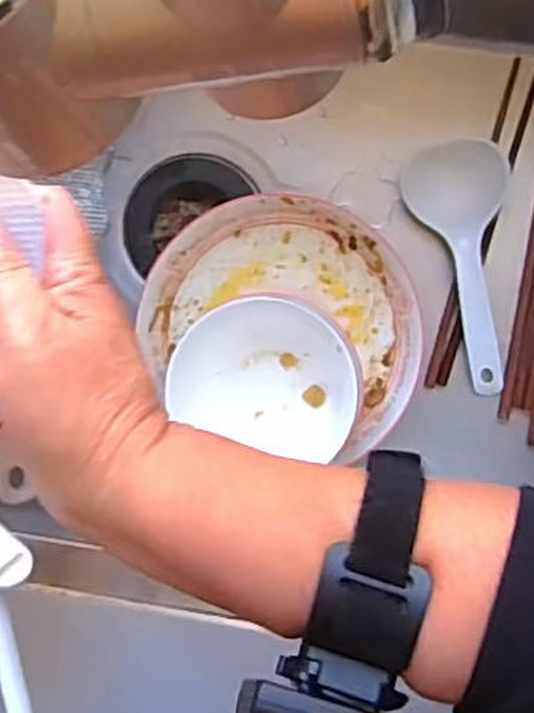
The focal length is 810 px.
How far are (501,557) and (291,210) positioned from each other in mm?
350

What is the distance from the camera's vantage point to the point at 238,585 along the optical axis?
0.276 m

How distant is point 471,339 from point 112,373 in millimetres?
354

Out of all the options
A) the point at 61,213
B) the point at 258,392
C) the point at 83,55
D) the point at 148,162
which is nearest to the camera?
the point at 83,55

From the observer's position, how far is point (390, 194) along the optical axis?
590 mm

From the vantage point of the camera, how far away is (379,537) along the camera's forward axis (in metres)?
0.275

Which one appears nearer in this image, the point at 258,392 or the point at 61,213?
the point at 61,213

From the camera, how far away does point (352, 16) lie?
0.165 metres

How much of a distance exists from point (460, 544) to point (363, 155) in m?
0.387

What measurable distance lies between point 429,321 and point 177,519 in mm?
360

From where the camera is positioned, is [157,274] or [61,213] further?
[157,274]

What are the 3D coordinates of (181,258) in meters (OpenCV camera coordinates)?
(-0.061, -0.070, 0.578)

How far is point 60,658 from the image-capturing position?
1.365 ft

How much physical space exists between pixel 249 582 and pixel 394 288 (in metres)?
0.325

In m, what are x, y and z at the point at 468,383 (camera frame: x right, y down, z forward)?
(0.148, 0.020, 0.594)

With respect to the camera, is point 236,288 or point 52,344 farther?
point 236,288

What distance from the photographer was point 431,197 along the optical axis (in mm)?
566

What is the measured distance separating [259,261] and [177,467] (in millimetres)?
327

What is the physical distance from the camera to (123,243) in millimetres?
621

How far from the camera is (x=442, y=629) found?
266 millimetres

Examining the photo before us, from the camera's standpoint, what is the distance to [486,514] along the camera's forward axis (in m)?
0.275

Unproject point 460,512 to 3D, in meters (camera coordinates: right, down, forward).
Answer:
(0.066, 0.053, 0.276)

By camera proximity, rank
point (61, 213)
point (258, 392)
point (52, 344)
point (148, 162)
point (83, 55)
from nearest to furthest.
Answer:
point (83, 55), point (52, 344), point (61, 213), point (258, 392), point (148, 162)
